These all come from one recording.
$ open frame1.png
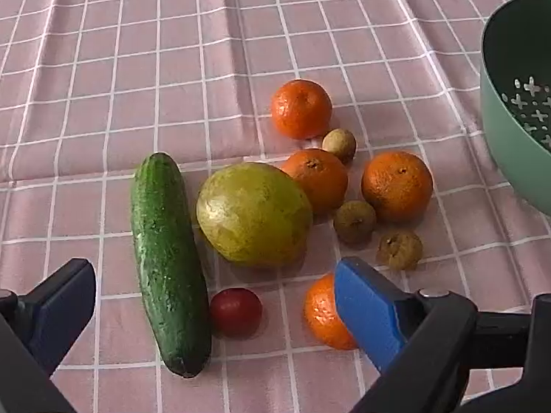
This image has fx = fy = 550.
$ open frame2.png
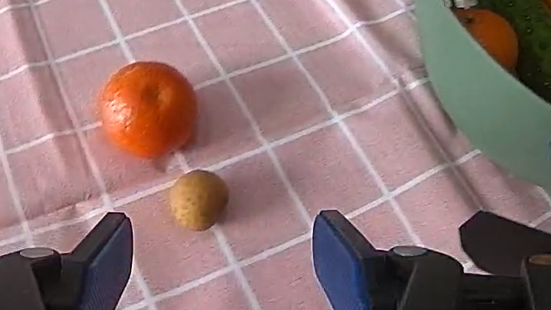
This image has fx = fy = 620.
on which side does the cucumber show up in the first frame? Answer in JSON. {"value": "left"}
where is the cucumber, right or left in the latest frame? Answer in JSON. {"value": "right"}
